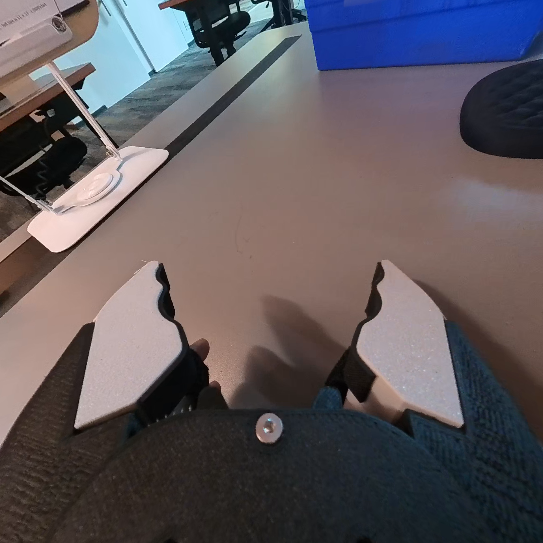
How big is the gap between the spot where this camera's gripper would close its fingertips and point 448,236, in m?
0.13

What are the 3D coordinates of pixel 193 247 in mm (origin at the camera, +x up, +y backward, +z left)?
(26, -241, 82)

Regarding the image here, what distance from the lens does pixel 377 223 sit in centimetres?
19.1

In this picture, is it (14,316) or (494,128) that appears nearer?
(494,128)

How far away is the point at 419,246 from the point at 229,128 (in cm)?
34.3

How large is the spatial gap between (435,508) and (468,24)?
0.42 metres

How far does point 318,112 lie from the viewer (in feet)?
1.04

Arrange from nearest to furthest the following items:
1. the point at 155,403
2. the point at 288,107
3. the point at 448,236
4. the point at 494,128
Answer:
1. the point at 155,403
2. the point at 448,236
3. the point at 494,128
4. the point at 288,107

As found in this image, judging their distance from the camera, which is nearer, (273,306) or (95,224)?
(273,306)

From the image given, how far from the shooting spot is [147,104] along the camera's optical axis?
3149mm

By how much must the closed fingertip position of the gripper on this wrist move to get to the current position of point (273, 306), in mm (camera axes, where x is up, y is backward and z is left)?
(-37, -34, -3)

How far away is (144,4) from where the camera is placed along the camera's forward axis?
11.536 ft

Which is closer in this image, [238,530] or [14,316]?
[238,530]

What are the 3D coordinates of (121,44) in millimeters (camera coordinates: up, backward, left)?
(3431, -3440, 2265)

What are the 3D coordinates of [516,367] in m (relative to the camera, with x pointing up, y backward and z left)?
(-0.050, -0.119, -0.128)

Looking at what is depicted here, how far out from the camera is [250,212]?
0.805 feet

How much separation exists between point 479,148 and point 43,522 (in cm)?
31.4

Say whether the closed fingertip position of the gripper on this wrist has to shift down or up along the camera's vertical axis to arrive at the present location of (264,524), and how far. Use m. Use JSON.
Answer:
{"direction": "down", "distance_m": 0.052}

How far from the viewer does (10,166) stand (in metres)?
1.21

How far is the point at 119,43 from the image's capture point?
11.229 ft

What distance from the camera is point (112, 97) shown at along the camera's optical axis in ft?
11.78

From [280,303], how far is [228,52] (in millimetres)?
3274

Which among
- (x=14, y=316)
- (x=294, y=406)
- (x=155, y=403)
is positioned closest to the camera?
(x=155, y=403)

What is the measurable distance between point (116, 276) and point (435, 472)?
29.0cm

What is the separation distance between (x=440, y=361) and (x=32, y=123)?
1.84 meters

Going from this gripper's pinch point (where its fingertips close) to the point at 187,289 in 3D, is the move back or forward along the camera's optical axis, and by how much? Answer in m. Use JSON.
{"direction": "forward", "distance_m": 0.068}

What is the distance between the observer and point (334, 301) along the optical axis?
166 millimetres
